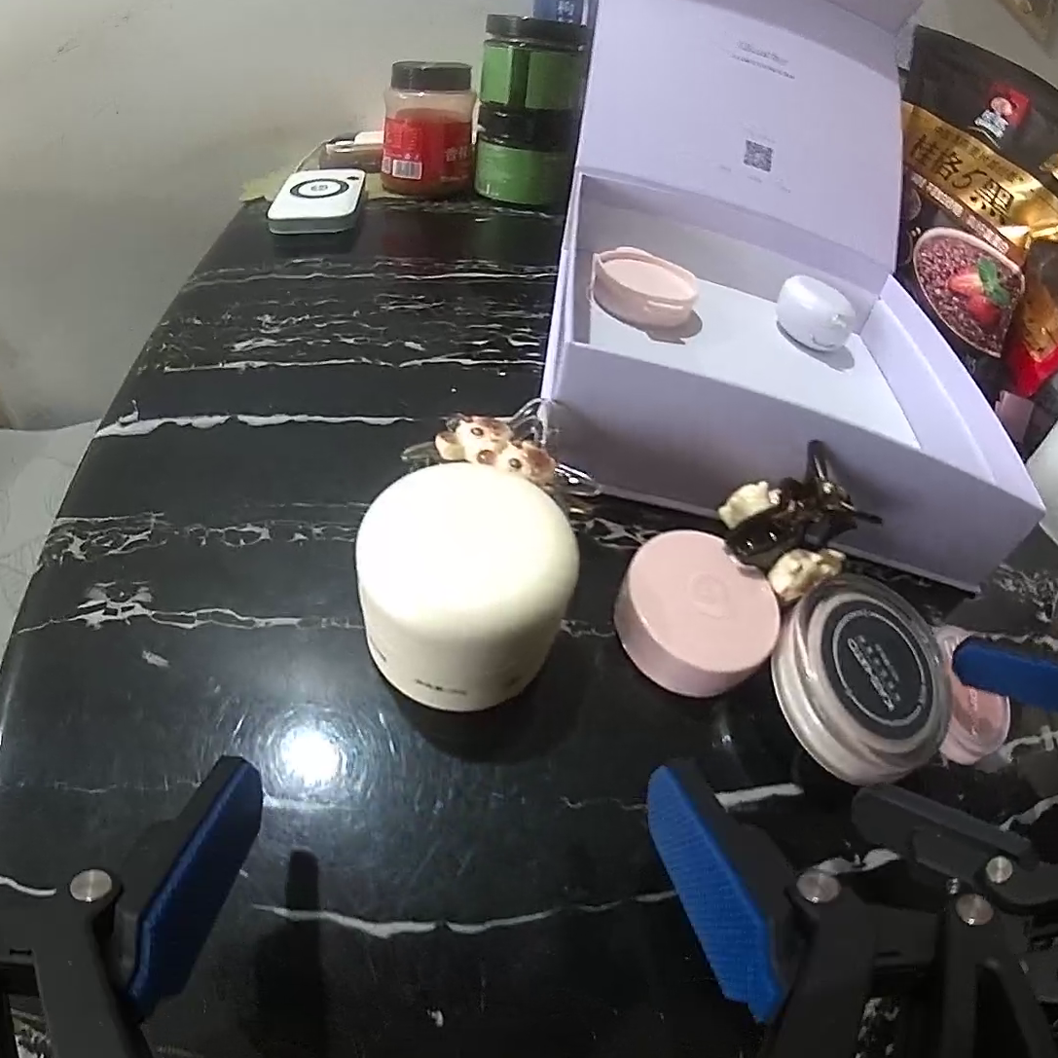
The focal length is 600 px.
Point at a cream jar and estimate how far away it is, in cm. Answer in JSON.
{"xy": [468, 583], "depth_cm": 13.0}
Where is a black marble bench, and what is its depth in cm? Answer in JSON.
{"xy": [303, 296], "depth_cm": 28.6}
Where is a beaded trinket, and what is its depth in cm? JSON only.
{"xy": [492, 447], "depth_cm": 16.6}
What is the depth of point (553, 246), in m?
0.339
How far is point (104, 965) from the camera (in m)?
0.056
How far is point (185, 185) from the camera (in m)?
0.447
